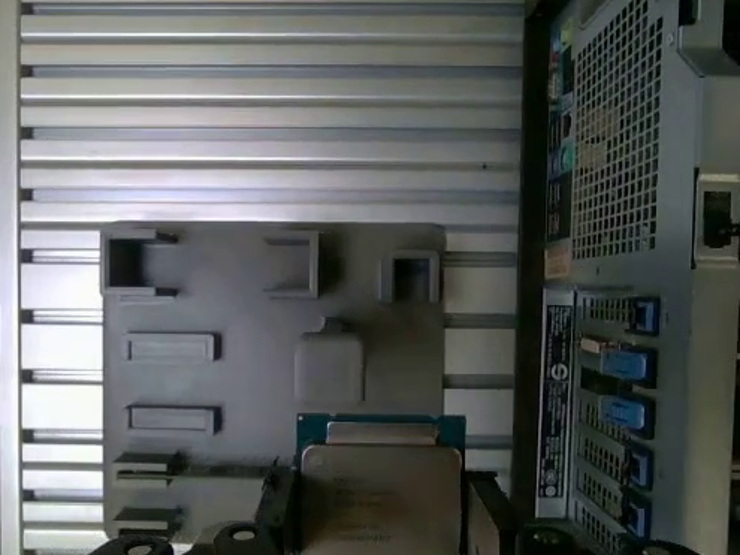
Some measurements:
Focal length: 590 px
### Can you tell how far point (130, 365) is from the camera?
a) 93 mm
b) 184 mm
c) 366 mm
c)

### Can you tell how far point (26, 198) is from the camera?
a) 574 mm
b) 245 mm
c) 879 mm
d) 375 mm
d)

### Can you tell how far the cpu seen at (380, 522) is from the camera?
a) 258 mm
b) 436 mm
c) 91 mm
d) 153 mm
d)

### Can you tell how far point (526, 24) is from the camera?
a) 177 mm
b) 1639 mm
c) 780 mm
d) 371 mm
d)

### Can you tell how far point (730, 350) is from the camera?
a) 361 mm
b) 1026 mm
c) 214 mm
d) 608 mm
c)

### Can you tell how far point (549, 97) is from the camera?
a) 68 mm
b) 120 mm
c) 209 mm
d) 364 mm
d)

